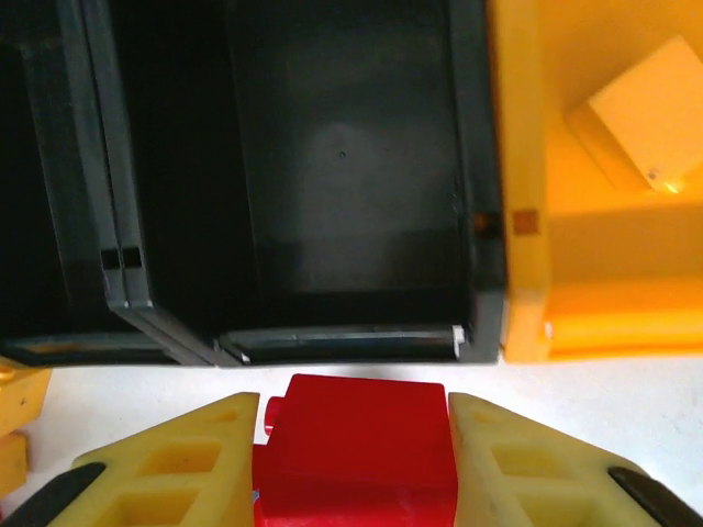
Checking the red brick near (357, 445) against the yellow bin near (571, 275), the farther from the camera turns out to be the yellow bin.
The spot at (289, 104) is at a depth of 19.9cm.
From where the picture was taken, the spot at (380, 300) is about 19.7cm away.
